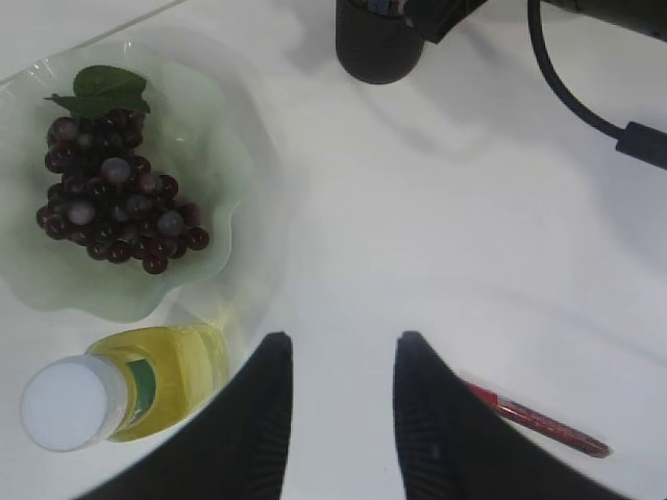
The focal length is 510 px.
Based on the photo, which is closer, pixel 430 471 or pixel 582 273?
pixel 430 471

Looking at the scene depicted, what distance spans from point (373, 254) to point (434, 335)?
0.277 ft

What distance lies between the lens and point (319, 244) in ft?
1.453

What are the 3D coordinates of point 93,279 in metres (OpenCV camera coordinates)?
(-0.192, 0.037, 0.412)

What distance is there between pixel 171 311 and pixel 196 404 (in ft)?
0.427

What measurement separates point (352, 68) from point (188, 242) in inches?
8.27

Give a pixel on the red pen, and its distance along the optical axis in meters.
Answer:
(537,420), 0.410 meters

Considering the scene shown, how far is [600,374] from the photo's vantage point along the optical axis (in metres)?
0.424

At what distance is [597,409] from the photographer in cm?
42.0

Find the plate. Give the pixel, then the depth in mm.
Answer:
(224, 136), 414 mm

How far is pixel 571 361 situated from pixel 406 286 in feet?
0.482

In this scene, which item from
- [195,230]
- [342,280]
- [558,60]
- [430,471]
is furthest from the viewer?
[558,60]

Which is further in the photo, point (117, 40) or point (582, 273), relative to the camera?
point (117, 40)

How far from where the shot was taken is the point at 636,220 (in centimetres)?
44.7

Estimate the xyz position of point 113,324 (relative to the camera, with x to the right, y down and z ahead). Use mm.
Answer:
(-184, 76, 430)

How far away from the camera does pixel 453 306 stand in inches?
17.06

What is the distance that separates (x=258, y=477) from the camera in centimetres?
7.9

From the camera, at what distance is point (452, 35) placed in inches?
18.82

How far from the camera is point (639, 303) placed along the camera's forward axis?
1.424 ft

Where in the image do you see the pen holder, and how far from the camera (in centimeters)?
[377,47], 41.0 centimeters
